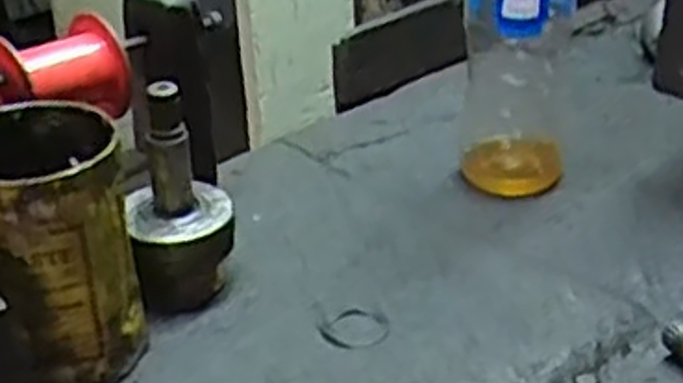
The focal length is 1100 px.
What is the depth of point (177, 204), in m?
0.513
